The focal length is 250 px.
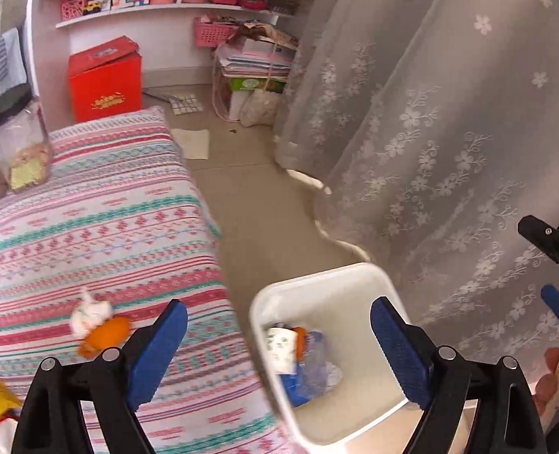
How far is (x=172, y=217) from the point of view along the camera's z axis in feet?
1.031

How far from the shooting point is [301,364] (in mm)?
416

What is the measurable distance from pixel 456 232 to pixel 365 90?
0.398 metres

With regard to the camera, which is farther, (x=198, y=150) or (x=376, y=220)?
(x=198, y=150)

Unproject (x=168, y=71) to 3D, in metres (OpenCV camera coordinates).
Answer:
(-0.515, -0.728, 0.925)

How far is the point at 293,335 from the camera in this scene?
0.419 meters

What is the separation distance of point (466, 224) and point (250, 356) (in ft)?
1.198

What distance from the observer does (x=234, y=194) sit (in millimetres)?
706

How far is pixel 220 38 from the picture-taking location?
2.481 feet

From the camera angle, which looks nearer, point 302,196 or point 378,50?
point 378,50

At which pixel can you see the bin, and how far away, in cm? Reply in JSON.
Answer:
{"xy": [325, 283], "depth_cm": 34.3}

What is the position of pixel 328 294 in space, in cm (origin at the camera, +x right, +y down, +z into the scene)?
(7.9, 10.8, 39.0)

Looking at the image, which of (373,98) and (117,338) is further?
(373,98)

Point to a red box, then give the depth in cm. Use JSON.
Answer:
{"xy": [104, 78], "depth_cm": 53.3}

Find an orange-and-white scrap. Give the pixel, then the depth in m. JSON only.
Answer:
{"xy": [98, 326], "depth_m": 0.197}

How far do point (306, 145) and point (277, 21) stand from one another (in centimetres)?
73.1

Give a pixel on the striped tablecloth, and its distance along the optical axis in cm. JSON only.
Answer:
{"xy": [79, 226], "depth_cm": 26.4}

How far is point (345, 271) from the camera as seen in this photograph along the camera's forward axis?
13.54 inches

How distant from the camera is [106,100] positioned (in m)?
0.602

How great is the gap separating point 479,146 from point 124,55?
3.110ft

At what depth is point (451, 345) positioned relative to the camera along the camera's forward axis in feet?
1.284

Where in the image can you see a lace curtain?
(447, 128)
